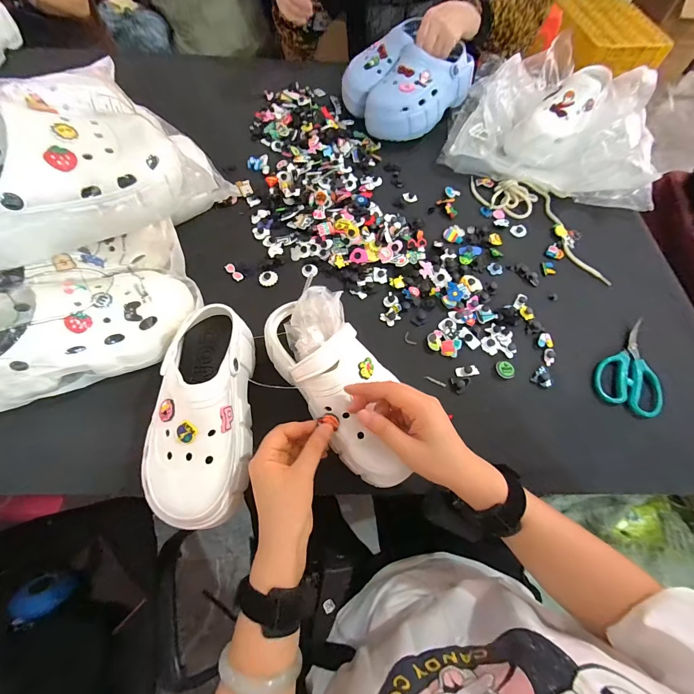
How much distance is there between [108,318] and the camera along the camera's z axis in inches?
15.87

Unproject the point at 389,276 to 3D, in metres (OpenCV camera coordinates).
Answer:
(0.069, -0.114, 0.529)

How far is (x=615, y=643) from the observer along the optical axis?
0.944ft

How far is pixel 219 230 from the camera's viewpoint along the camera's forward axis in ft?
1.87

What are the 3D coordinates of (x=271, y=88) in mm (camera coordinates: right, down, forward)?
(-179, -615, 779)

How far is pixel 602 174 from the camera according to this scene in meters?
0.60

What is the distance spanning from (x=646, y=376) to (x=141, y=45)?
2846 millimetres

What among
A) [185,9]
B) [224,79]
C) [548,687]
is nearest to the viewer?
[548,687]

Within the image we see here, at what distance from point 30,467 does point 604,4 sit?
10.017 feet

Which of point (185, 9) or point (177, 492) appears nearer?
point (177, 492)

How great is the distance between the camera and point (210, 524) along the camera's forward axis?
0.33 meters

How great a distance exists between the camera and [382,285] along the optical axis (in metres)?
0.52

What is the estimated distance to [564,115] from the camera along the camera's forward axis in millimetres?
602

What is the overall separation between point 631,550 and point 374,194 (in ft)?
2.85

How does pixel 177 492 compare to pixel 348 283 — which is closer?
pixel 177 492

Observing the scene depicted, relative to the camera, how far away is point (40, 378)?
392mm

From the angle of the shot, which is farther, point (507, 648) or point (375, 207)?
point (375, 207)

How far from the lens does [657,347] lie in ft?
1.60

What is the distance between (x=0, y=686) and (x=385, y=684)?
579 millimetres

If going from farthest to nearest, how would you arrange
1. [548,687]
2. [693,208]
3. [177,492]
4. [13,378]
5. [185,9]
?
1. [185,9]
2. [693,208]
3. [13,378]
4. [177,492]
5. [548,687]

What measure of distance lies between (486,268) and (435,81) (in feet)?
1.28

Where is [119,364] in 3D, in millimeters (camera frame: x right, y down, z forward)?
(-293, 23, 422)

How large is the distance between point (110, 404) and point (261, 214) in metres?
0.38
